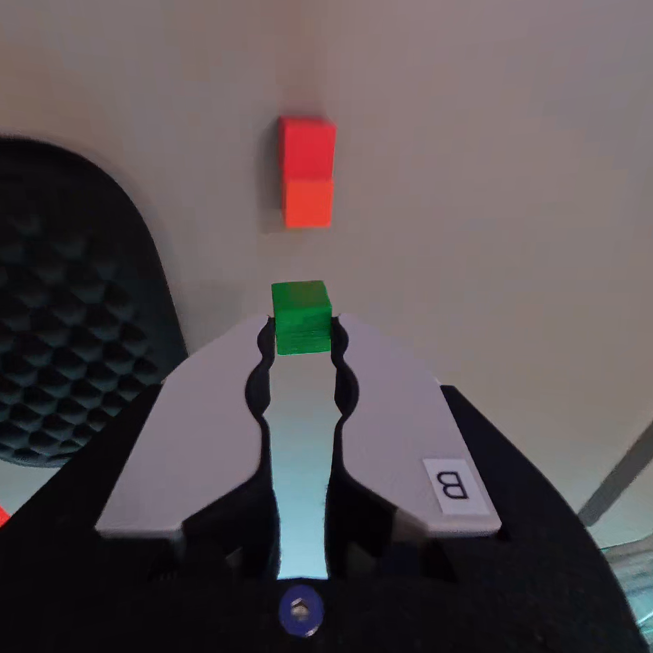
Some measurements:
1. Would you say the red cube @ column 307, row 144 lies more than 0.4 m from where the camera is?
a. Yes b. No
b.
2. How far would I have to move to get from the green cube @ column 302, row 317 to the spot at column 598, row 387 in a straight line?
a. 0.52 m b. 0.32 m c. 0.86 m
b.
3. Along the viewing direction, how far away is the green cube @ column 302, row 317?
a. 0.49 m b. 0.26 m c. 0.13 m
c.
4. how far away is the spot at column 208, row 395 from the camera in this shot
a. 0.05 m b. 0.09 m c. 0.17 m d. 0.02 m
b.
